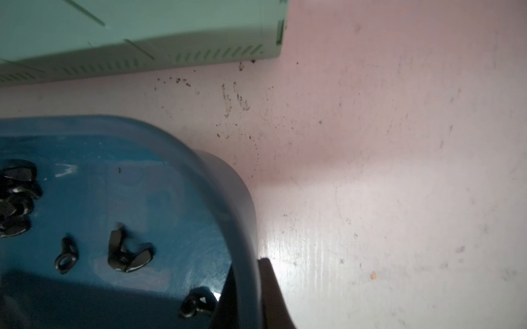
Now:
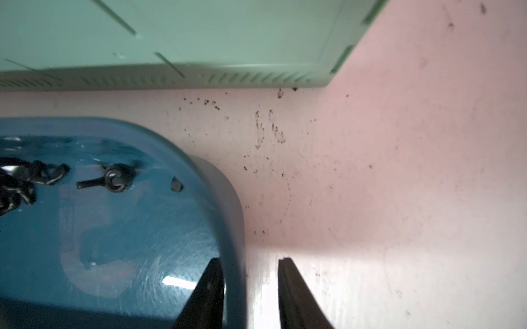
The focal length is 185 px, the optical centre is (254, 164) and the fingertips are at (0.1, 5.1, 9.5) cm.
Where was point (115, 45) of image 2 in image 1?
[88, 36]
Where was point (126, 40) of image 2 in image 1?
[97, 31]
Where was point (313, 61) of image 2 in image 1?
[257, 35]
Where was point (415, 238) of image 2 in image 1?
[358, 177]
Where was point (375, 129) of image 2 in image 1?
[322, 90]
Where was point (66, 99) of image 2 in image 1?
[50, 90]
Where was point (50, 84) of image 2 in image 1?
[32, 76]
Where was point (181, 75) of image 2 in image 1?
[151, 57]
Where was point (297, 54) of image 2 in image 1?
[242, 31]
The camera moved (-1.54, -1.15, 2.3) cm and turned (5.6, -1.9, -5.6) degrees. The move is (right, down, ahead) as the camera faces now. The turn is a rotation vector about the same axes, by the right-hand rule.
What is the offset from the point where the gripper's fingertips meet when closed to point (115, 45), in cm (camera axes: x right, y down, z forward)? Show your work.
Match in image 1: (88, 36)
Lens distortion: small
Without the rotation = (88, 36) rotated by (-5.6, 1.9, 5.6) degrees = (120, 50)
Disparity in x = 120 - 115 = 5 px, too small to triangulate
Estimated depth ≈ 8.0 cm
Right of the camera ≈ -6.1 cm
Down from the camera ≈ -4.8 cm
Offset = (right, down, depth) - fingertips = (-6.1, -4.8, 8.0) - (0.1, 5.1, 9.5) = (-6.2, -9.9, -1.5) cm
Between the fingers? no
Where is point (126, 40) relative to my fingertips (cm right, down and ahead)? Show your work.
Match in image 1: (97, 31)
Lens distortion: small
Without the rotation = (97, 31) rotated by (-5.6, 1.9, 5.6) degrees = (128, 47)
Disparity in y = 47 - 40 = 7 px, too small to triangulate
Estimated depth ≈ 7.7 cm
Right of the camera ≈ -5.3 cm
Down from the camera ≈ -4.8 cm
Offset = (right, down, depth) - fingertips = (-5.3, -4.8, 7.7) - (0.1, 5.1, 9.5) = (-5.4, -9.9, -1.8) cm
Between the fingers? no
